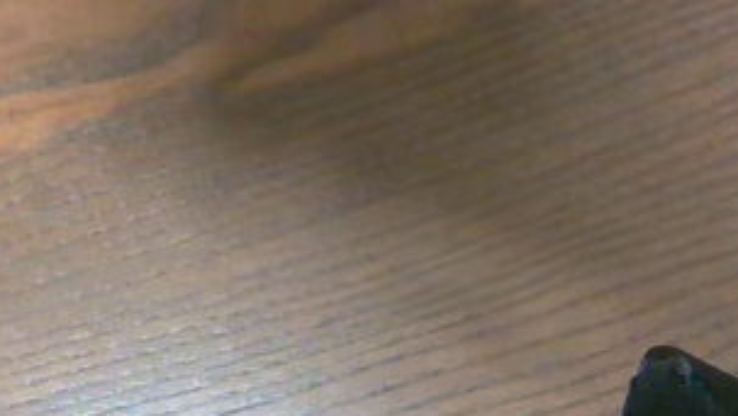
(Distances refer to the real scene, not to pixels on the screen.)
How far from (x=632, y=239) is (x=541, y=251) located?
2.1cm

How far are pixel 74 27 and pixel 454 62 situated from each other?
100mm

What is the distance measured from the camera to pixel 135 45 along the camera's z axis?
19.9cm

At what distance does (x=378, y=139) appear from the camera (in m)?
0.200

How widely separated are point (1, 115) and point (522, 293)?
14.0cm

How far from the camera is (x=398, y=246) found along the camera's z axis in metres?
0.199

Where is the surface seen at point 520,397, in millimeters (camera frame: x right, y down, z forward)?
(34, 44, 200)

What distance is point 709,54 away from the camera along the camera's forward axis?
0.668 feet

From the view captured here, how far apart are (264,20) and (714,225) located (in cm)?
11.9

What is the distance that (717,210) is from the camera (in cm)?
20.2

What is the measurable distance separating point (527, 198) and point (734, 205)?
1.86 inches

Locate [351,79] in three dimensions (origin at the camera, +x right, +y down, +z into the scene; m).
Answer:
(-0.005, -0.033, 0.200)

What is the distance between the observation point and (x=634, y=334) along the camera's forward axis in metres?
0.201

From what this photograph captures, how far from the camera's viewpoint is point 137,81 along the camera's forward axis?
7.80 inches

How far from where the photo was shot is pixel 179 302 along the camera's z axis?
0.646ft

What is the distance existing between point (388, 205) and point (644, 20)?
0.077 metres

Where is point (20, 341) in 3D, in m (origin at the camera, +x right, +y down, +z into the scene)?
(-0.089, 0.035, 0.195)

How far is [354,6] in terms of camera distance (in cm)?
20.1
